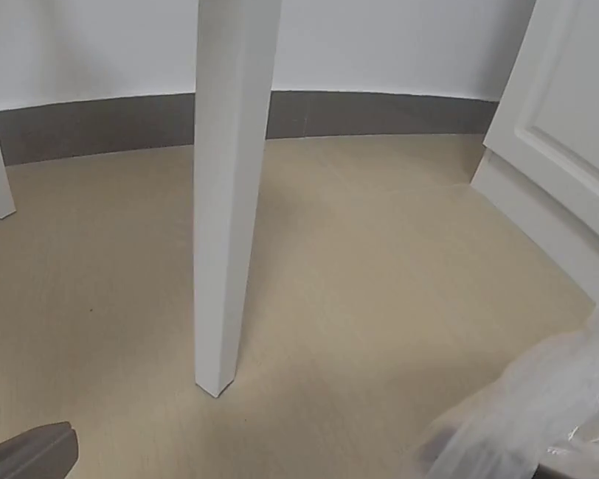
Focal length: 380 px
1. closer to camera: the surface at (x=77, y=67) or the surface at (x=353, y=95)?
The surface at (x=77, y=67)
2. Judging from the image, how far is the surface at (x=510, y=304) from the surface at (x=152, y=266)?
About 45cm
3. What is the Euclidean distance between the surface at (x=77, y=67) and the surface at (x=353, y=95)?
About 49cm
